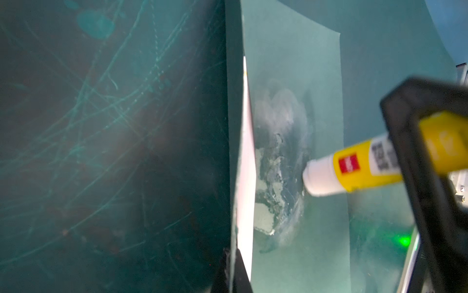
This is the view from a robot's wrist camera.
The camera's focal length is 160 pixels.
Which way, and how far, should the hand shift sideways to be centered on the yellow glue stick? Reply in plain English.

72 mm right to line up with the yellow glue stick.

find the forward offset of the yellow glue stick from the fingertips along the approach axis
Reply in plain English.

Around 15 mm to go.

